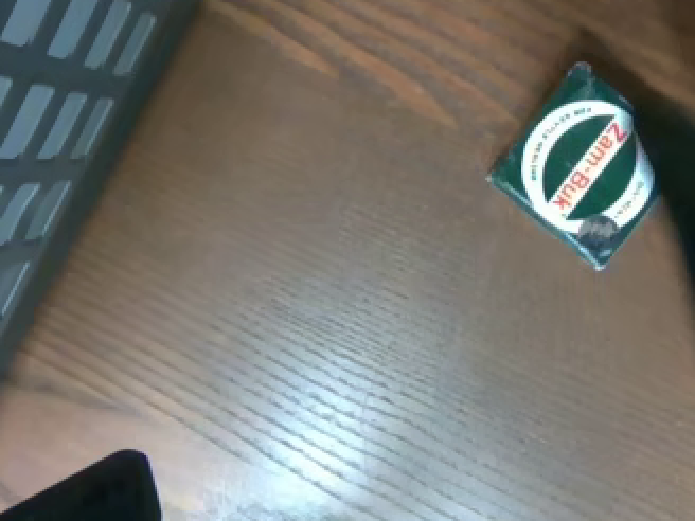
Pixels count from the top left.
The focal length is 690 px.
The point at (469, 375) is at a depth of 314mm.
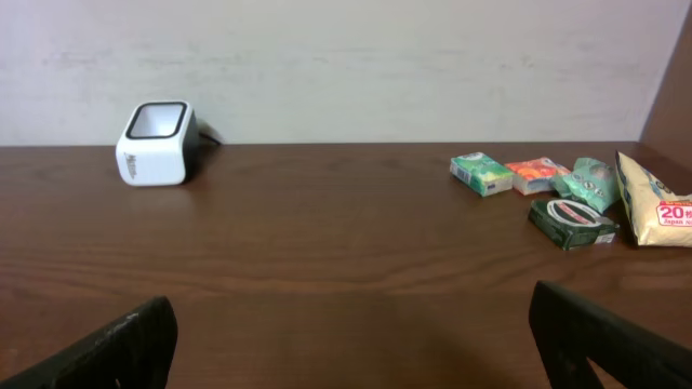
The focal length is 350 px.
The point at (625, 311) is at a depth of 303mm.
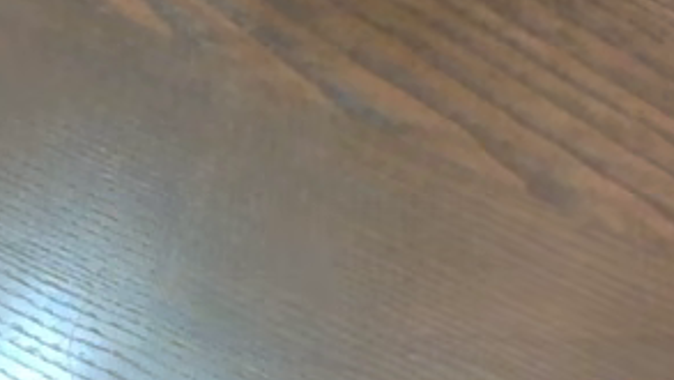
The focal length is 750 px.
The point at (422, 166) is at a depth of 326mm.
